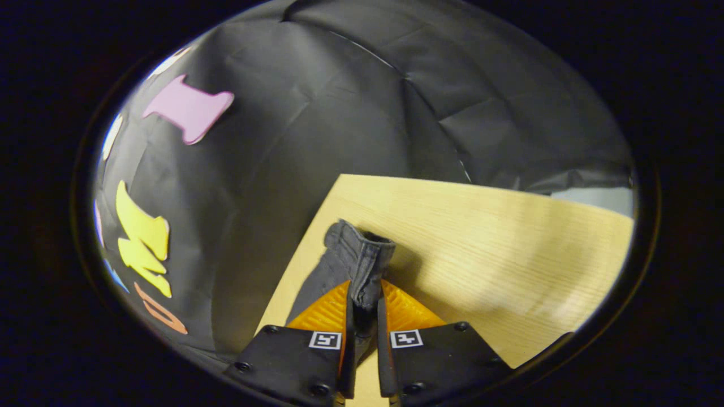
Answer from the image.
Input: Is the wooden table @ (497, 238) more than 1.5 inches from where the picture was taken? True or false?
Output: True
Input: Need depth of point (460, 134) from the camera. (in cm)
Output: Point (460, 134) sits about 54.2 centimetres away.
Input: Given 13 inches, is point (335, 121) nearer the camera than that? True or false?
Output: False
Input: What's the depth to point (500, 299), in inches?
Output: Maybe 2.9 inches.
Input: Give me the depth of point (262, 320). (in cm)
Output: Its depth is about 42.9 centimetres.
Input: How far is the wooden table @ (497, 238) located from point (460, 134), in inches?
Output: I'd say 24.1 inches.
